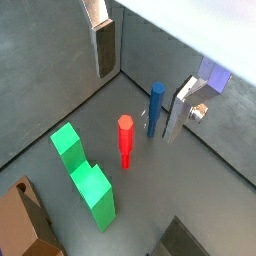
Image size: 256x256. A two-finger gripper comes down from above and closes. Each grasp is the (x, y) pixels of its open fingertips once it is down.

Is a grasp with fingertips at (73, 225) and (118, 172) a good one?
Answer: Yes

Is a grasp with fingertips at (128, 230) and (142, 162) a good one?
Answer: No

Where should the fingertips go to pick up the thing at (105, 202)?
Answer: [[80, 215], [112, 180]]

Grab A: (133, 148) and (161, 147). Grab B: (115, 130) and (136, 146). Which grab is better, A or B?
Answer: B

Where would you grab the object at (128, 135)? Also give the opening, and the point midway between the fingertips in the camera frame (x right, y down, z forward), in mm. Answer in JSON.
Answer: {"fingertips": [[112, 138], [139, 138]], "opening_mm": 44, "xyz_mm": [2, 11, 252]}

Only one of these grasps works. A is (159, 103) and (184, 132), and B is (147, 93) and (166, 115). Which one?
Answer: B

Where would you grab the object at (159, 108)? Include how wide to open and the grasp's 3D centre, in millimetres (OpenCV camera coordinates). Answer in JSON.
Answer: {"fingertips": [[144, 101], [167, 107]], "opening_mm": 44, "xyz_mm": [56, -34, 287]}

